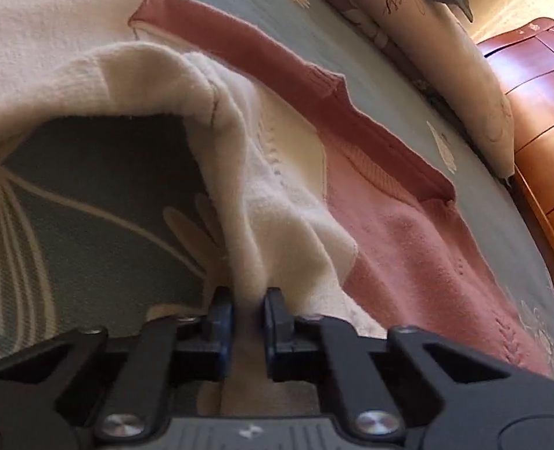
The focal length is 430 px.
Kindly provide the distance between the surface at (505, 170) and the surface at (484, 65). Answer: 11 inches
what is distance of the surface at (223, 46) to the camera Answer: 10 inches
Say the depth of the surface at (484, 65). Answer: 37 inches
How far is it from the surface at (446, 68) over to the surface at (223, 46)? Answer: 30 inches
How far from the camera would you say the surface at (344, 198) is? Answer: 12 inches
